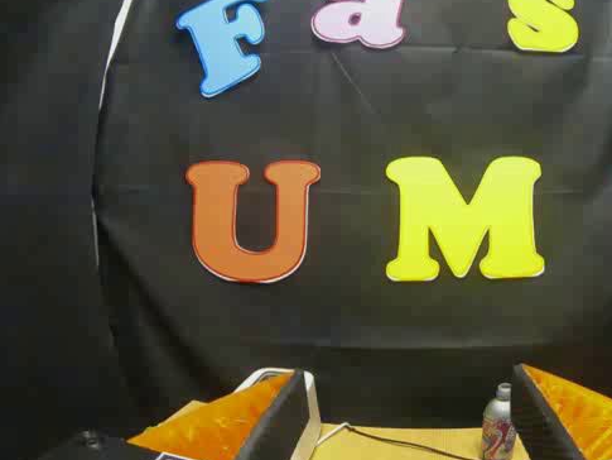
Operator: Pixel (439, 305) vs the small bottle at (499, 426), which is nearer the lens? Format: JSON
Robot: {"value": "small bottle at (499, 426)"}
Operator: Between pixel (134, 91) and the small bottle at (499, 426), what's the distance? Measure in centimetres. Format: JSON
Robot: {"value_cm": 114.8}
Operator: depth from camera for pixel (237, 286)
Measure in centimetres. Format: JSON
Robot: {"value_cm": 86.4}
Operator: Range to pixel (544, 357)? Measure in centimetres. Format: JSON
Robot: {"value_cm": 70.0}
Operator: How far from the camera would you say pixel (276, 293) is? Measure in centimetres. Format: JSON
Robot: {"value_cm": 84.2}
